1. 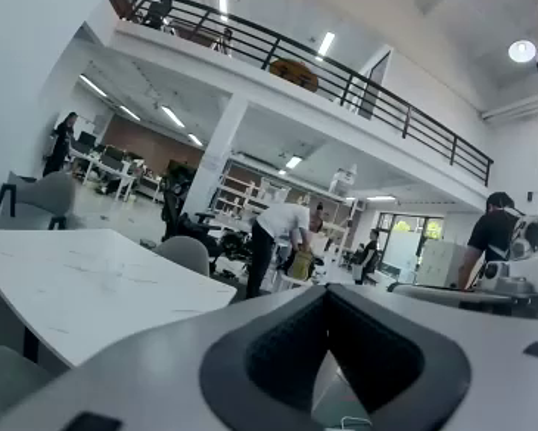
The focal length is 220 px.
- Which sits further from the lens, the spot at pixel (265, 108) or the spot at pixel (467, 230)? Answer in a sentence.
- Of the two, the spot at pixel (467, 230) and the spot at pixel (265, 108), the farther is the spot at pixel (467, 230).
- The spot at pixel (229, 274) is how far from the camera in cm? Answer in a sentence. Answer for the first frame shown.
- The camera depth at the spot at pixel (229, 274) is 316 cm.
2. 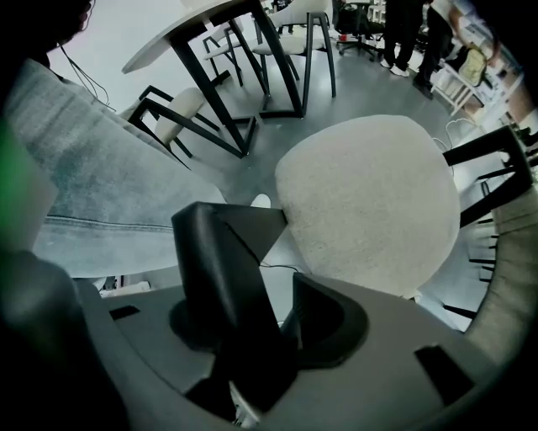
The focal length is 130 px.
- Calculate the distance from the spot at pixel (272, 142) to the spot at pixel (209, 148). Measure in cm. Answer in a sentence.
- Going straight from the spot at pixel (272, 142) to the spot at pixel (209, 148) covers 53 cm.
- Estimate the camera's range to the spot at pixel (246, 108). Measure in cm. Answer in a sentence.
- The z-distance from the camera to the spot at pixel (246, 108) is 88 cm.
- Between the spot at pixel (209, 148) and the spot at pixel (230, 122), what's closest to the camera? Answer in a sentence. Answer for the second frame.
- The nearer to the camera, of the spot at pixel (209, 148) and the spot at pixel (230, 122), is the spot at pixel (230, 122).
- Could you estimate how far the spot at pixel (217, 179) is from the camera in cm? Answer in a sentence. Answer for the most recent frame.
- The estimated depth of the spot at pixel (217, 179) from the camera is 84 cm.
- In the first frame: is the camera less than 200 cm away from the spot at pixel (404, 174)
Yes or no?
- No.
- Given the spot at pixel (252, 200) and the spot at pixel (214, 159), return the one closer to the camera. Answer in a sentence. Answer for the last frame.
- In the comparison between the spot at pixel (252, 200) and the spot at pixel (214, 159), the closer to the camera is the spot at pixel (252, 200).
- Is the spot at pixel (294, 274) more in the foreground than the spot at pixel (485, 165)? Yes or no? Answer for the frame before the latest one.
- Yes.
